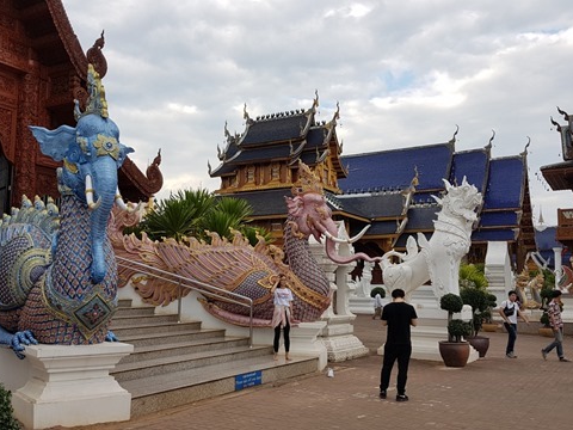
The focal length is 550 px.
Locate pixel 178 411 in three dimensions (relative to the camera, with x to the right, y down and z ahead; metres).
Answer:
(-1.15, 2.08, 5.87)

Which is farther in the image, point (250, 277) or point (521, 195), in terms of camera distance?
point (521, 195)

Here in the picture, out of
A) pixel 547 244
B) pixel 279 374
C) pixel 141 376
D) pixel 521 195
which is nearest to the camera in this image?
pixel 141 376

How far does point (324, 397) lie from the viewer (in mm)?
6891

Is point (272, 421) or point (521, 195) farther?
point (521, 195)

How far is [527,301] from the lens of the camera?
904 inches

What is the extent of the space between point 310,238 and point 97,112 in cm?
569

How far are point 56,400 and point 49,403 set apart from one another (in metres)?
0.06

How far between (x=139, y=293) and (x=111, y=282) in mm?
4844

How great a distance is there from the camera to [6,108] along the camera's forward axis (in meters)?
10.1

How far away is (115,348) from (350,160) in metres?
39.1

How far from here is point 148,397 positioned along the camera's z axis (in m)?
5.66

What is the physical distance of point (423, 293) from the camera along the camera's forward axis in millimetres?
12107

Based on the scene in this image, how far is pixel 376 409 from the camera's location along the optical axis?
6.21 meters

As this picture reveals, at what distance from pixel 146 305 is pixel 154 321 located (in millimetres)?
753

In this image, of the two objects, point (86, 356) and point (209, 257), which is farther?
point (209, 257)

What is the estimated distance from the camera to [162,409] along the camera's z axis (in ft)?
19.1

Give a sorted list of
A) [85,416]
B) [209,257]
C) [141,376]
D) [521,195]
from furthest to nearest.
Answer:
[521,195] → [209,257] → [141,376] → [85,416]

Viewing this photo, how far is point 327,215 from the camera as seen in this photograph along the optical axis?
9.77 m

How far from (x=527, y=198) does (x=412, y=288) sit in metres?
31.6

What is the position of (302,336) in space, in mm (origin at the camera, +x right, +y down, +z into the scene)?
(264, 1983, 9037)

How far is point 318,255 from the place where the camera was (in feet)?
33.7

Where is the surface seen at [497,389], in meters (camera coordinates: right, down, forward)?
(2.91, 2.42, 7.60)
